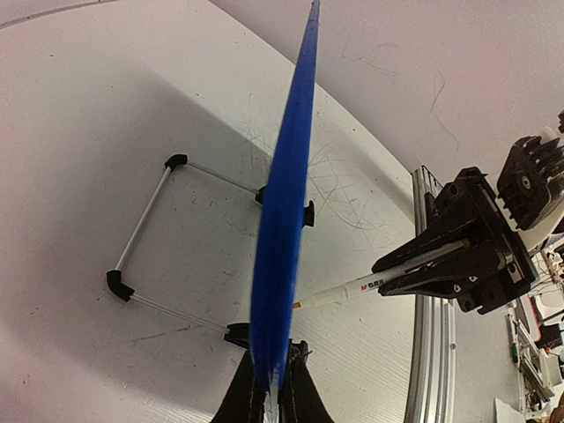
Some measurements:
### I want to know how far point column 170, row 249 is from the camera. (in inches) Roughly is fine.
around 10 inches

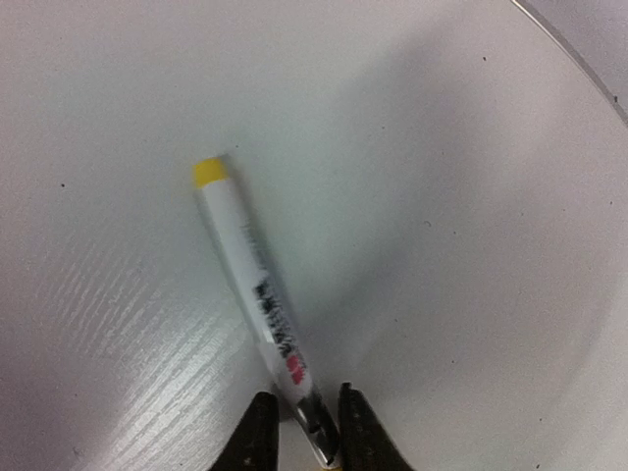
### I want to know how far point column 360, row 356 is from the camera. (in inches) Roughly is fine.
around 4 inches

